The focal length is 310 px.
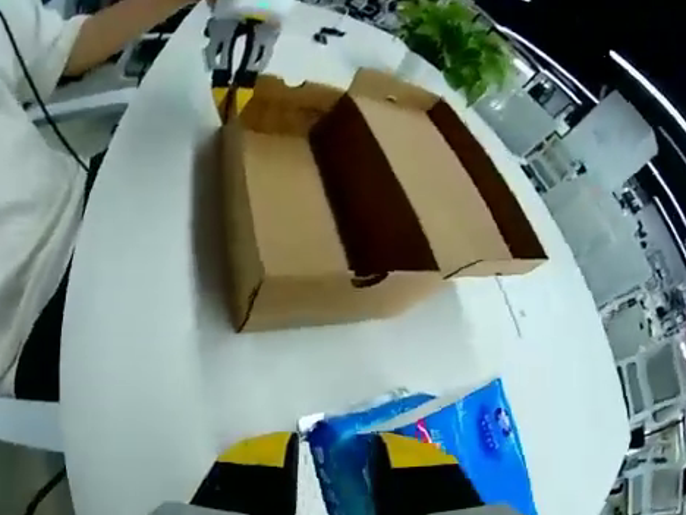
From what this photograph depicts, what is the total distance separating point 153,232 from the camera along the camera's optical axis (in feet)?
0.823

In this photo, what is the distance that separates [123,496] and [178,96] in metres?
0.501

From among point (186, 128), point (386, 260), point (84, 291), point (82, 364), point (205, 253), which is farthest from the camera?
point (186, 128)

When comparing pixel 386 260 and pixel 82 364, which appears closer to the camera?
pixel 82 364

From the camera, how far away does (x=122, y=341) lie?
0.618ft

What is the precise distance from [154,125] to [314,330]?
13.21 inches

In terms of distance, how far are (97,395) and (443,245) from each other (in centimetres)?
31.5

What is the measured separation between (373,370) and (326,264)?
116 mm

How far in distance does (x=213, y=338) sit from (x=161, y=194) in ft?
0.542

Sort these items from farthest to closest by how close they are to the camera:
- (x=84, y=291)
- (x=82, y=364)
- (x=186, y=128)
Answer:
(x=186, y=128)
(x=84, y=291)
(x=82, y=364)

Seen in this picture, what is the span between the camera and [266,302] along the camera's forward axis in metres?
0.204

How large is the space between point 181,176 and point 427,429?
329 mm

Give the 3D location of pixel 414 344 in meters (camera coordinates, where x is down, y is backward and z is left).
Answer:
(0.091, -0.317, -0.078)

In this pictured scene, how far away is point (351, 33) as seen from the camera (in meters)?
1.119

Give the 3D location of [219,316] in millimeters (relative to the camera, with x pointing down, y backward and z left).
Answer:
(47, -239, 103)

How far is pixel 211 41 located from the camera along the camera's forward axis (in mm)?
248

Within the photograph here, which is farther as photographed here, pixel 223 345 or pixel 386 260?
pixel 386 260

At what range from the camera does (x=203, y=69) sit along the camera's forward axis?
0.452 metres

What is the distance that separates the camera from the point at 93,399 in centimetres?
15.2

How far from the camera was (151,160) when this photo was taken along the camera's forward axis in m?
0.295

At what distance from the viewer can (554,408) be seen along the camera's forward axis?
1.256 feet

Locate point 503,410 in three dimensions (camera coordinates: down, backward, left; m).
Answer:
(0.096, -0.165, -0.108)

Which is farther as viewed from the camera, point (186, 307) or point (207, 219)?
point (207, 219)
